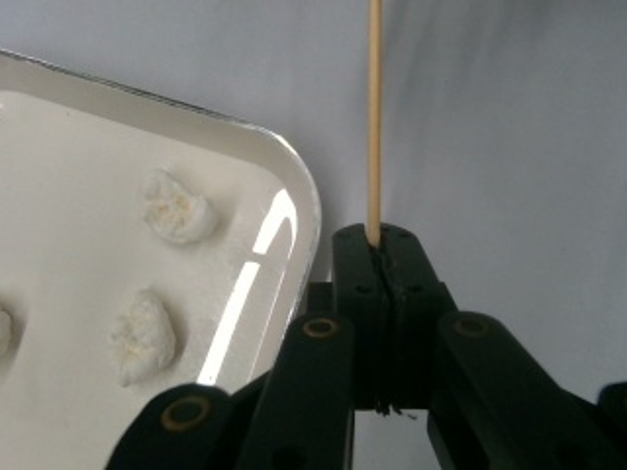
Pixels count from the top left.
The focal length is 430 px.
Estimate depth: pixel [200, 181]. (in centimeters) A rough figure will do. 14 centimeters
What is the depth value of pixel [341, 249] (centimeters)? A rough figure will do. 10 centimeters
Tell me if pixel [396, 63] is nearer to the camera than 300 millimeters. Yes
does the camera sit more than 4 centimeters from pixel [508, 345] Yes
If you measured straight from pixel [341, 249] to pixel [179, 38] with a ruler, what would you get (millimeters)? 109 millimeters
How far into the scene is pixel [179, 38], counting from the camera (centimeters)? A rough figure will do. 15 centimeters
